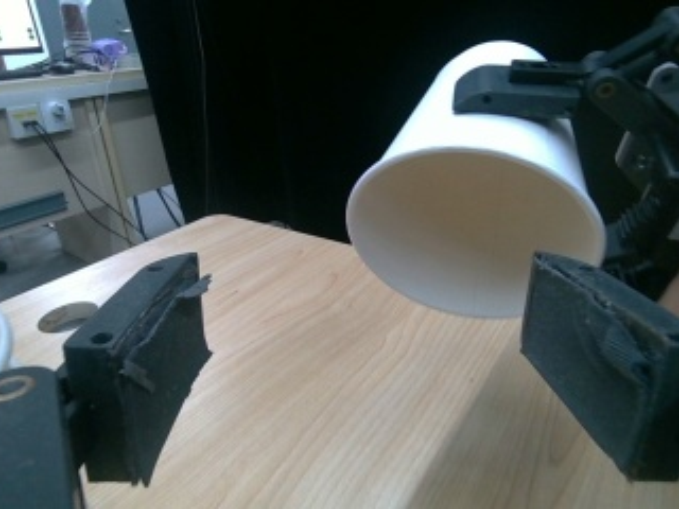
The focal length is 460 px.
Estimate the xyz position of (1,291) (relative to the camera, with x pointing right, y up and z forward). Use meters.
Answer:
(-1.244, -0.137, 1.619)

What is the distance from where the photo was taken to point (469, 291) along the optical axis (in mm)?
196

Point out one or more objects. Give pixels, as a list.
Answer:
- cup [476, 213]

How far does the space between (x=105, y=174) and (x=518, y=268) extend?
1568 mm

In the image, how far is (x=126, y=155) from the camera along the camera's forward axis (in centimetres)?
151.9

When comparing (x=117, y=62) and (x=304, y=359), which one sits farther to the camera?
(x=117, y=62)

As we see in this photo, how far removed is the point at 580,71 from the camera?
15.6cm

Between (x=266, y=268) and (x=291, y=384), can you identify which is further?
(x=266, y=268)

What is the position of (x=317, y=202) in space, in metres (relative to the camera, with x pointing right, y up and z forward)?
(-0.067, 0.151, 1.342)

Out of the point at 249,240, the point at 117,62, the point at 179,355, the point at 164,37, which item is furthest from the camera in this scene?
the point at 117,62

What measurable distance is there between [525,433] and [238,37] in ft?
4.25

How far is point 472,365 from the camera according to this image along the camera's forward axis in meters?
0.32

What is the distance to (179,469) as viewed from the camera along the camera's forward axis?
0.819 ft

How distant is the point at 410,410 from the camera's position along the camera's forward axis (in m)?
0.28

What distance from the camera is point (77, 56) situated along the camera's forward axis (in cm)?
158.1

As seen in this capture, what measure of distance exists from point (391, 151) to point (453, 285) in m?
0.07

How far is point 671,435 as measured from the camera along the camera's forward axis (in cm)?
6.9

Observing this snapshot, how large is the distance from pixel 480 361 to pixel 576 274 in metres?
0.25
